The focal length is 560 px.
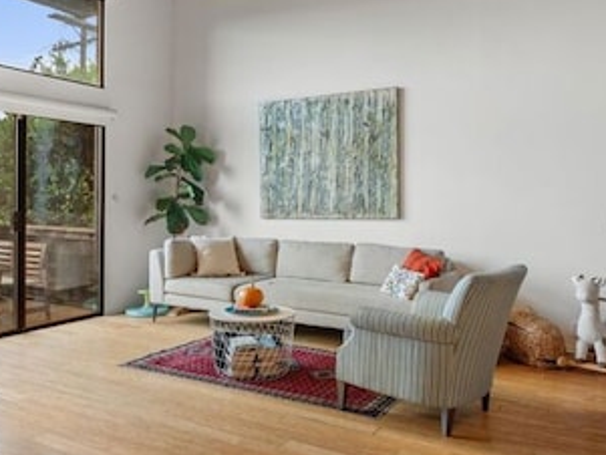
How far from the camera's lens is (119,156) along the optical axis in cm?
610

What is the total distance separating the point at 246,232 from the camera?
6328mm

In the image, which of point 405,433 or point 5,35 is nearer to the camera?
point 405,433

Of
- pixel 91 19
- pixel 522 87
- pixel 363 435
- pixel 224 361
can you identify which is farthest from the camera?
pixel 91 19

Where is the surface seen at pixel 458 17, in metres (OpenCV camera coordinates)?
(1.40, -1.92, 5.07)

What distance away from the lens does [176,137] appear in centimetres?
656

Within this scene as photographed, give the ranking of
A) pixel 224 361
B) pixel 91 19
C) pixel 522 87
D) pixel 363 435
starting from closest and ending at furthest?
1. pixel 363 435
2. pixel 224 361
3. pixel 522 87
4. pixel 91 19

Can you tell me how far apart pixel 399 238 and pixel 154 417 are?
9.72 ft

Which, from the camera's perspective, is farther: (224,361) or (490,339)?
(224,361)

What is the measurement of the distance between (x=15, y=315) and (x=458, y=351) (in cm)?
404

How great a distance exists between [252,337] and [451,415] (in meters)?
1.57

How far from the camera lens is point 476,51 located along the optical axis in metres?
5.01

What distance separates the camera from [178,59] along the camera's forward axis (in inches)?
264

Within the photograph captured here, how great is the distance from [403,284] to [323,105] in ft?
6.90

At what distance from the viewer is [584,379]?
13.5 ft

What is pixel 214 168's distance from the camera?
6.53 m

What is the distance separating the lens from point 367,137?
5498 millimetres

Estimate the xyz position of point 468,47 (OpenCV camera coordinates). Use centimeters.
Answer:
(148, -163, 504)

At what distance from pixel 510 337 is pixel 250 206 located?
3044 mm

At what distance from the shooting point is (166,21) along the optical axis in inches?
260

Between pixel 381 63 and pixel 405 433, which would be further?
pixel 381 63

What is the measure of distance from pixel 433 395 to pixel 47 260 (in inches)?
157

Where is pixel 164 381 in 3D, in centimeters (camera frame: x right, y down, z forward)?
(-96, 105, 392)
